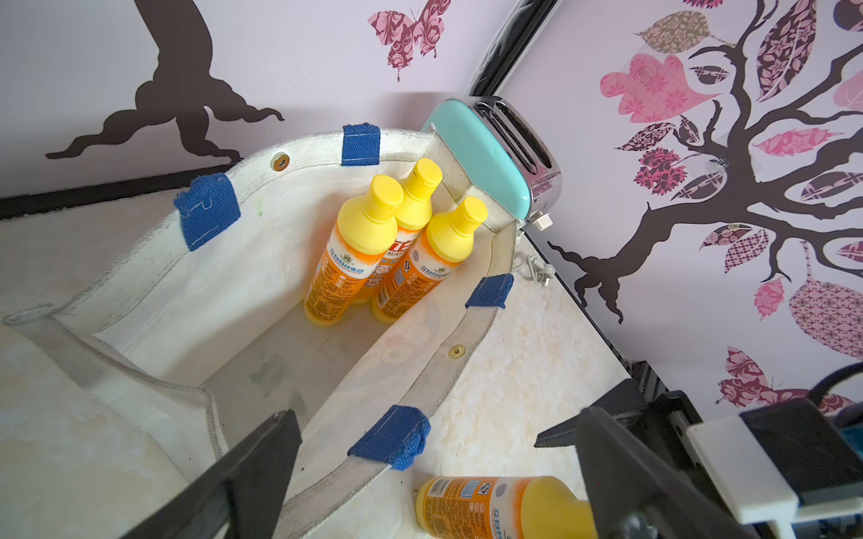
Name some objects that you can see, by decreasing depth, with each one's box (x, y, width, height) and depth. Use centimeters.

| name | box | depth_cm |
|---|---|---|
| turquoise silver toaster | [423, 96, 139, 134] | 48.5 |
| orange yellow bottle | [372, 196, 116, 127] | 30.2 |
| orange yellow bottle | [353, 158, 89, 146] | 29.7 |
| white fabric bag | [3, 130, 514, 407] | 26.2 |
| orange yellow bottle | [304, 175, 99, 151] | 25.9 |
| small metal part | [271, 152, 19, 20] | 23.1 |
| orange yellow bottle | [415, 477, 182, 62] | 22.5 |

